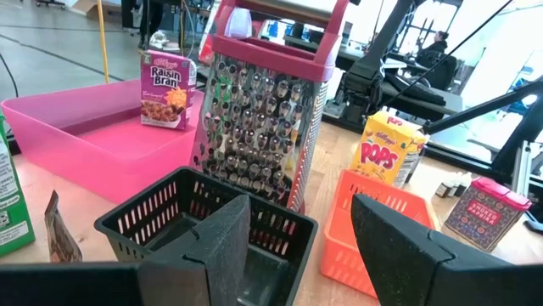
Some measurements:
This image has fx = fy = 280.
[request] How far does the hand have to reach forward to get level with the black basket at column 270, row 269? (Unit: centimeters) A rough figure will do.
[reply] 12
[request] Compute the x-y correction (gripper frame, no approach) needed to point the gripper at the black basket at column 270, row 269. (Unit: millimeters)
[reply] left 14, down 143
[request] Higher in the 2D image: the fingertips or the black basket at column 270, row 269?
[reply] the fingertips
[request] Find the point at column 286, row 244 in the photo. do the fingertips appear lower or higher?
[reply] higher
